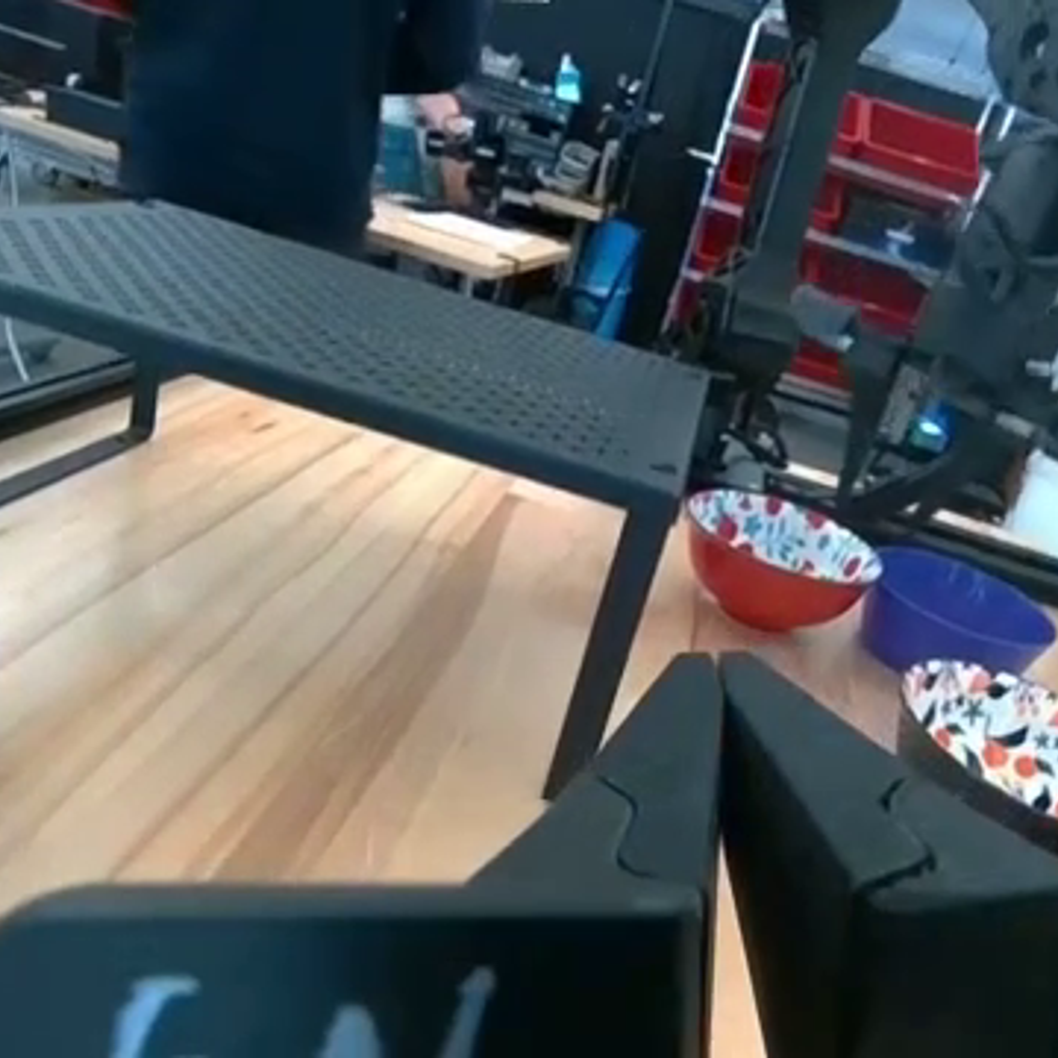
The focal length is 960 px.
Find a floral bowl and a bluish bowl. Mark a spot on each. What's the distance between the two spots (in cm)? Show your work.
Floral bowl: pixel (792, 586), depth ~ 53.4 cm
Bluish bowl: pixel (941, 630), depth ~ 54.2 cm
Offset in the image plane ~ 9.1 cm
Depth offset = 54.2 - 53.4 = 0.8 cm
Distance = sqrt(offset in the image plane**2 + depth offset**2) = sqrt(9.1**2 + 0.8**2) = 9.1 cm
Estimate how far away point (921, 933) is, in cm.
5.0
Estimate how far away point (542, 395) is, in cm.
37.7
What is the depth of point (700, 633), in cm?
53.8
